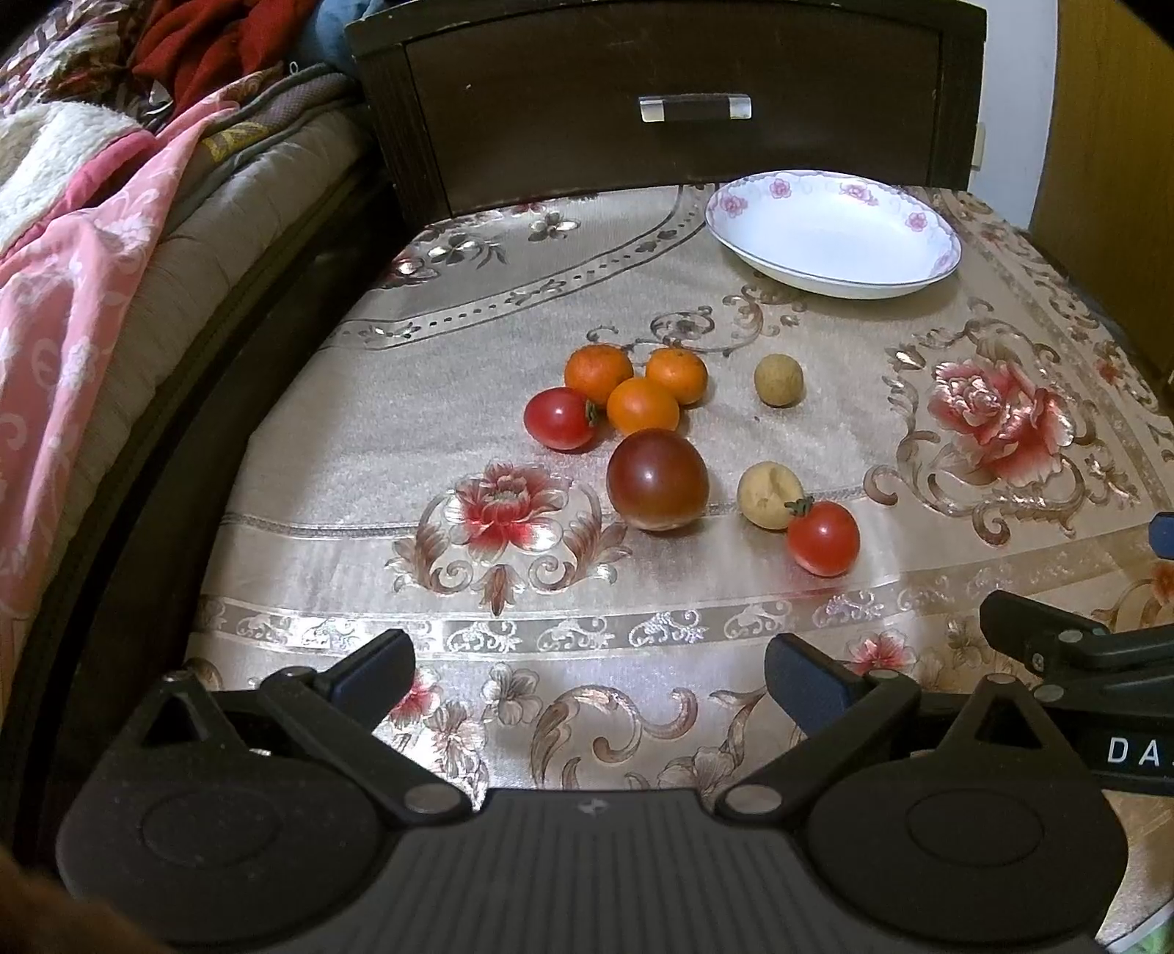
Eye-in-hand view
Would it be wrong to deny that the pale longan is to the left of the red tomato at <559, 419>, from the camera's perspective?
=> no
Rotate the picture so its left edge becomes the top. Is the red tomato at <559, 419> now above or below the pale longan?
=> above
